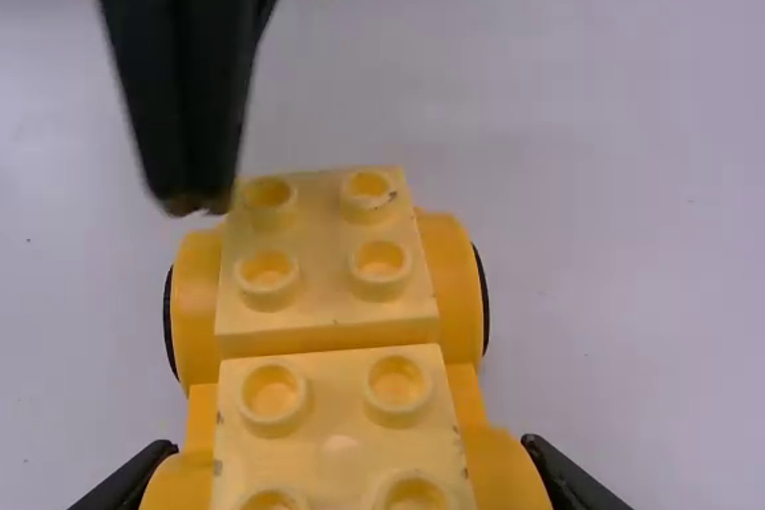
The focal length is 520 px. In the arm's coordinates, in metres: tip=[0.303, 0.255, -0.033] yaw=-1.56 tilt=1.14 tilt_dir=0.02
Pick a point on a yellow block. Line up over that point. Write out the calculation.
Yellow block: at (327, 271)
Spot straight below the gripper: (345, 467)
Error right in the image ≈ -0.001 m
Error up in the image ≈ 0.017 m
Image right, in the arm's axes = (cos(yaw), sin(yaw)) = (cos(-1.56), sin(-1.56)) = (0.011, -1.000)
Image up, in the arm's axes = (-sin(yaw), cos(yaw)) = (1.000, 0.011)
Move = error right × image right + error up × image up = -0.001 × (0.011, -1.000) + 0.017 × (1.000, 0.011) = (0.017, 0.001) m
Goal = tip + move = (0.303, 0.255) + (0.017, 0.001) = (0.320, 0.256) m
Distance to move = √(0.017² + 0.001²) = 0.017 m
Lined up before the move (within 0.02 m)? 0.017 < 0.02, so yes
